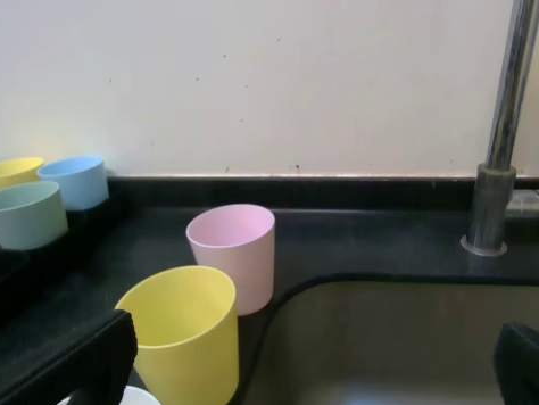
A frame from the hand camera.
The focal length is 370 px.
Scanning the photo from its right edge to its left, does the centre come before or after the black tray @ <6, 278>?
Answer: before
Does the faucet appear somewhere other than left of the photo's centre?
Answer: yes
